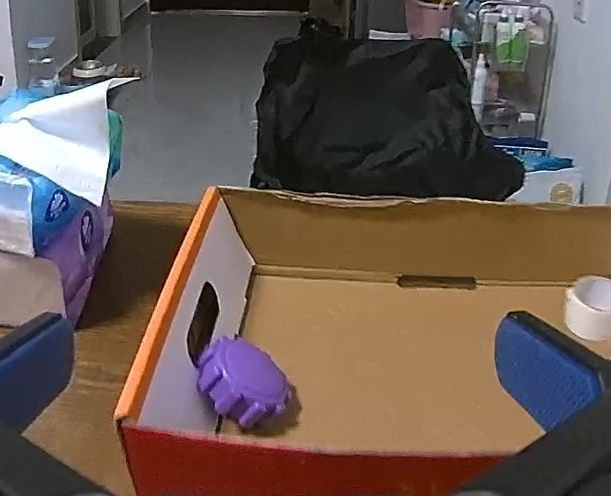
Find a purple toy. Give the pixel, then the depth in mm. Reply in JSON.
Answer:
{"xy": [247, 380], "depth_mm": 338}

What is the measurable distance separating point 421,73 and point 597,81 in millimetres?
506

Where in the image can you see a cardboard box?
(432,437)

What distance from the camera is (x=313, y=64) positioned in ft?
4.81

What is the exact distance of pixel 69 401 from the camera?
36.4 centimetres

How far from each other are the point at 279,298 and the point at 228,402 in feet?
0.45

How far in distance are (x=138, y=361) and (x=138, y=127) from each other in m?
2.47

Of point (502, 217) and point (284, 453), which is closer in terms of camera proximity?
point (284, 453)

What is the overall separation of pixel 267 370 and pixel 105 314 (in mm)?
141

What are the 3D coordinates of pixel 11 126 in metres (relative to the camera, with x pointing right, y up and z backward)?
(-0.188, 0.074, -0.390)

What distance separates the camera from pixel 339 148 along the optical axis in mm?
1484

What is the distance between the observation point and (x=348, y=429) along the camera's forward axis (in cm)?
36.0

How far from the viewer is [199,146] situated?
2515mm

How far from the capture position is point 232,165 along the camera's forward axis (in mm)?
2381

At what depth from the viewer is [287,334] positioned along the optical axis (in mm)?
430

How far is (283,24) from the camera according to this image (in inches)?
163.54

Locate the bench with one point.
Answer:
[86,362]

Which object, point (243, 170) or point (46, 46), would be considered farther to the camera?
point (46, 46)

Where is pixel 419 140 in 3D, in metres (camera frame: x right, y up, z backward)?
(0.263, 0.244, -1.495)

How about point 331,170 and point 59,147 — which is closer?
point 59,147
